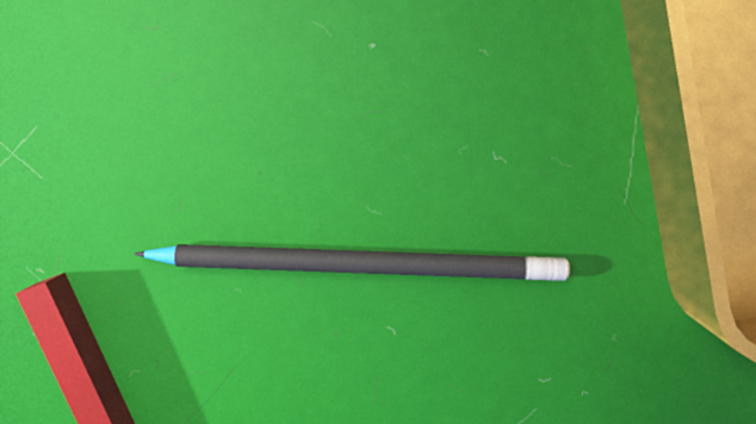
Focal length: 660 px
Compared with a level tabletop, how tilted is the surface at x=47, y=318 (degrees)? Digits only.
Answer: 0
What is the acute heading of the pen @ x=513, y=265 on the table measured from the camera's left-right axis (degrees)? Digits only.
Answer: 2
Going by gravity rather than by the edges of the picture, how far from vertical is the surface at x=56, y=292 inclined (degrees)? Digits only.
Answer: 1
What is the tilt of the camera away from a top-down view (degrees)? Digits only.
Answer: 10
